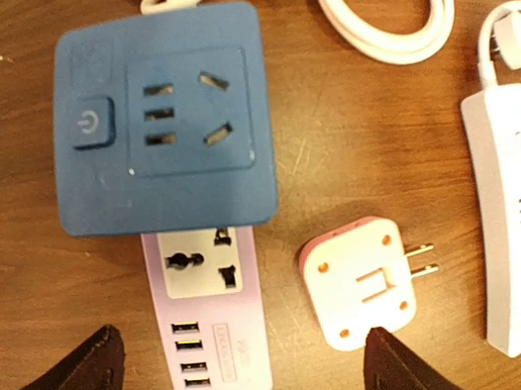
Prompt: Of the plug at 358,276 or the pink rectangular plastic socket block at 230,333, which would a right-moving sweep hit last?
Response: the plug

Prompt: If the plug were nudged toward the picture's centre line, which way would it travel, right or left?
Response: left

